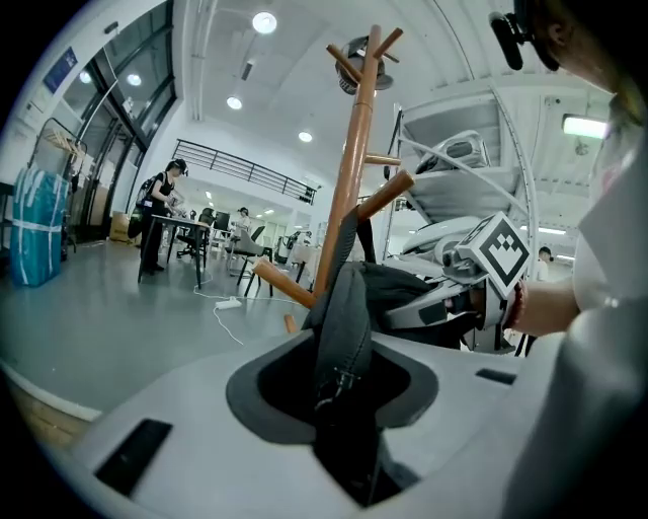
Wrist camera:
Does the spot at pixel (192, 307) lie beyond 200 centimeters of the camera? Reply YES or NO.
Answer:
NO
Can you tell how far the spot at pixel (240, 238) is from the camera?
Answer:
173.6 centimeters
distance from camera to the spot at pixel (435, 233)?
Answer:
56.5 centimeters
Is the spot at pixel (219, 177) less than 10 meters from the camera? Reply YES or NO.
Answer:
YES
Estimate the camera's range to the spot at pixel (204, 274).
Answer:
194.9 centimeters
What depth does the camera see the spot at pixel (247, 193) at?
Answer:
489.6 centimeters
